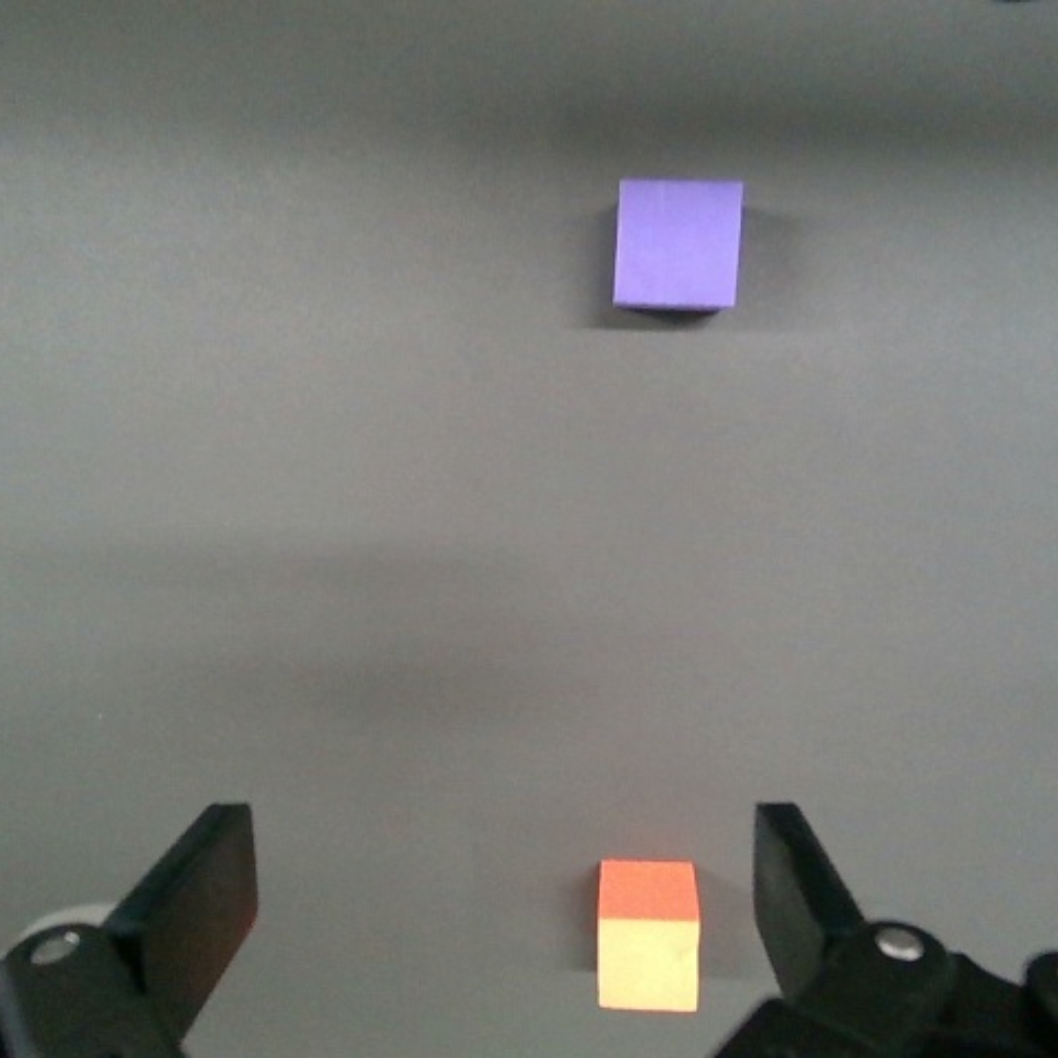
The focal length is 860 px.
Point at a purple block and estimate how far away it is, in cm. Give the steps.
Location: (682, 245)
Endpoints: (675, 309), (681, 179)
Apparent size = √((681 - 675)² + (309 - 179)²) = 130 px
Actual size ≈ 6.3 cm
Distance = focal length × actual size / apparent size = 860 × 6.3 / 130 = 41.7 cm
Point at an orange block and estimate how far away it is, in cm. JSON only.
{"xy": [649, 937], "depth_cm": 50.6}
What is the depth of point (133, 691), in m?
0.57
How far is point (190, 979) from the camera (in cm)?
12.7
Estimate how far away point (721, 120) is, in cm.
46.5
